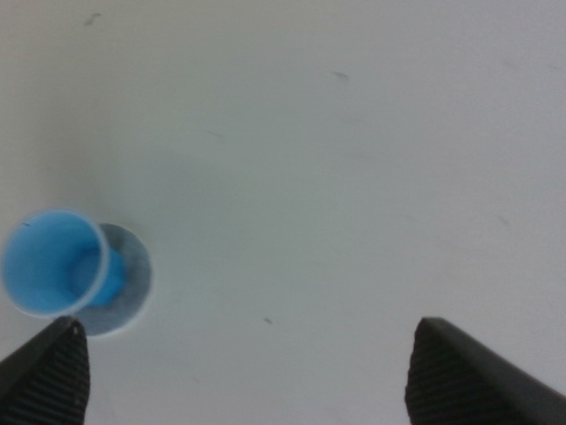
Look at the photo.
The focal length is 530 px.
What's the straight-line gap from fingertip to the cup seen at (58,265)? About 30.1 cm.
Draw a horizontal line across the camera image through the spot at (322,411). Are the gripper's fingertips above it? Yes.
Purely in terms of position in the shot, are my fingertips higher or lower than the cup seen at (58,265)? Lower.
